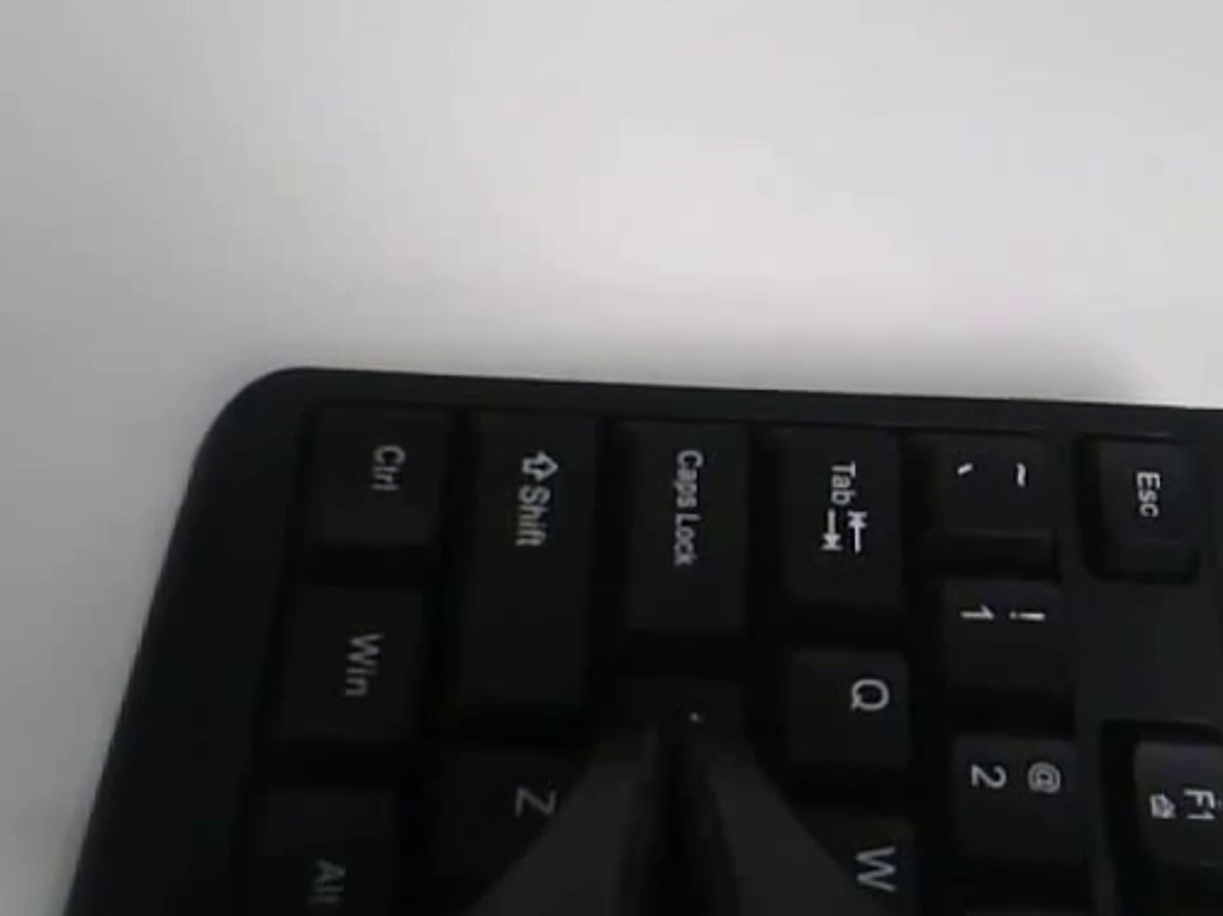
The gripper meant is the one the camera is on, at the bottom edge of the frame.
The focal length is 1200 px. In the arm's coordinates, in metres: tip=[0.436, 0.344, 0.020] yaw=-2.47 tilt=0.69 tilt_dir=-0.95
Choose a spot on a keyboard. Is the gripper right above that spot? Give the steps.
Keyboard: pixel (539, 488)
Spot straight below the gripper: (652, 887)
Gap right in the image ~ -0.016 m
Gap up in the image ~ 0.046 m
Image right, in the arm's axes = (cos(yaw), sin(yaw)) = (cos(-2.47), sin(-2.47)) = (-0.783, -0.622)
Image up, in the arm's axes = (-sin(yaw), cos(yaw)) = (0.622, -0.783)
Move = gap right * image right + gap up * image up = -0.016 * (-0.783, -0.622) + 0.046 * (0.622, -0.783) = (0.041, -0.026) m
Target = tip + move = (0.436, 0.344) + (0.041, -0.026) = (0.477, 0.318) m
Length of the move = sqrt(0.041**2 + (-0.026)**2) = 0.049 m
Lined up (within 0.02 m)? 0.049 >= 0.02, so no
